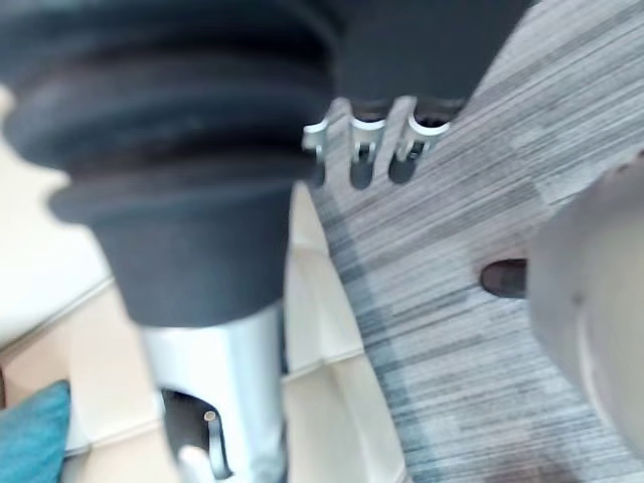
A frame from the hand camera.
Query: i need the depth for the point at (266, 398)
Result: 8.4 cm
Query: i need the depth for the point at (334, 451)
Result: 35.0 cm
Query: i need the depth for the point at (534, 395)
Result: 52.3 cm
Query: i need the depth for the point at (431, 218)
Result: 62.4 cm
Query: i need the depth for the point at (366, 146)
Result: 15.8 cm
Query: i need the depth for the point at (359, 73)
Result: 7.8 cm
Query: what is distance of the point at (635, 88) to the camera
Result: 48.2 cm
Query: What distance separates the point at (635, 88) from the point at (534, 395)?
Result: 54.3 cm
